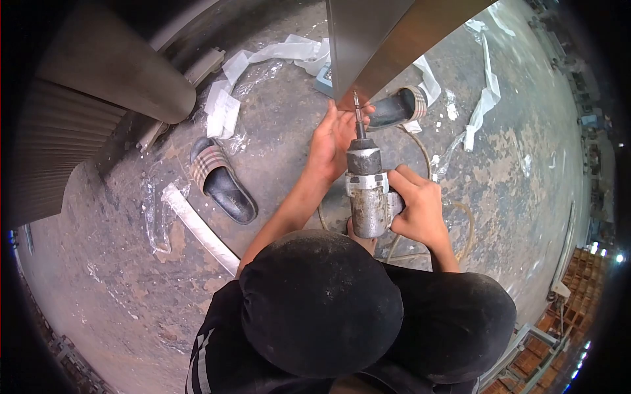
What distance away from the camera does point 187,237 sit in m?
0.506

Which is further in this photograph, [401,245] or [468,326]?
[401,245]

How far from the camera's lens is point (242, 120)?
0.486 metres

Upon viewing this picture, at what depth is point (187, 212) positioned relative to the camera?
1.590 feet

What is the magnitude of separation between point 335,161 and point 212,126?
13.84 inches

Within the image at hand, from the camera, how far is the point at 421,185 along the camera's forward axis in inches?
9.80

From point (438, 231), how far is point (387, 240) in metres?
0.352

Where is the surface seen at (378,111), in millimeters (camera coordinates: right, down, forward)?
(158, -241, 503)

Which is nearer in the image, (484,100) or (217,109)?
(217,109)

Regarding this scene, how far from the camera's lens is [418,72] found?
21.72 inches

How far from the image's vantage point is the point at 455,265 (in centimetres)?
28.5

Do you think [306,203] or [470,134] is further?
[470,134]

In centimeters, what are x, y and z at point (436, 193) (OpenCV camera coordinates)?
(16.6, -0.8, 25.6)

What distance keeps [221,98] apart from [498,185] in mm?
1120

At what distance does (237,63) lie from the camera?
0.416m

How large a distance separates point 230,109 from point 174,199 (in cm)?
29.8

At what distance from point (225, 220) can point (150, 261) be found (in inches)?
13.91

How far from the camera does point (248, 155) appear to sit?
1.658 feet

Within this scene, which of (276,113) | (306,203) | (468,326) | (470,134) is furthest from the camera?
(470,134)

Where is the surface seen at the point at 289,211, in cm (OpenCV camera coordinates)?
(-5.0, 2.1, 32.5)

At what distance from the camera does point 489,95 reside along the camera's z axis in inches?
23.53

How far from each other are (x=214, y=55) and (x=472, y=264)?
47.96 inches

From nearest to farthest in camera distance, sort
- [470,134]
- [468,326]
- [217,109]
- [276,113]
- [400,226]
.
[468,326], [400,226], [217,109], [276,113], [470,134]
